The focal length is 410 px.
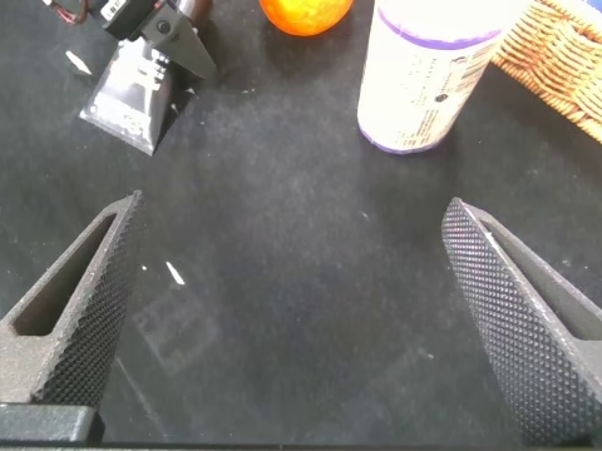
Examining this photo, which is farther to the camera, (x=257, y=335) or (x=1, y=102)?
(x=1, y=102)

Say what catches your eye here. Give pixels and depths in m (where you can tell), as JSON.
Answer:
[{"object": "tube", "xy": [136, 94], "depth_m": 0.298}, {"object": "orange", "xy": [305, 13]}]

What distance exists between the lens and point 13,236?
29.3 cm

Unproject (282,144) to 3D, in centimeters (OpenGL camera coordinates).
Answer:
(-1.4, 5.9, -29.7)

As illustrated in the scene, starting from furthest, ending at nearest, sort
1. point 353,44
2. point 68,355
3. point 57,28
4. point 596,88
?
point 57,28
point 353,44
point 596,88
point 68,355

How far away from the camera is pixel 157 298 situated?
0.272m

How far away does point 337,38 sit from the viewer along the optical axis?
31.8 cm

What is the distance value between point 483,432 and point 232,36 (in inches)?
12.83

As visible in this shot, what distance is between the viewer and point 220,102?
311 millimetres

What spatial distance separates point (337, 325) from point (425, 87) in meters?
0.146

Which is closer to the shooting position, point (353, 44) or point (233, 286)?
point (233, 286)

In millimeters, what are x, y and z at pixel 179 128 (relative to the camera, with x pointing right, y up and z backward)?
(-93, 75, -307)

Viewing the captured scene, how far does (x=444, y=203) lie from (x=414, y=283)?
5.7 centimetres

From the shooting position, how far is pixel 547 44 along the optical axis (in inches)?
10.28

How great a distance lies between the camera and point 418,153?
0.287 meters

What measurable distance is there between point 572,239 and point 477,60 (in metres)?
0.136

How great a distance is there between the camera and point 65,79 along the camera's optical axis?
1.078 feet

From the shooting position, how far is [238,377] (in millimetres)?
254
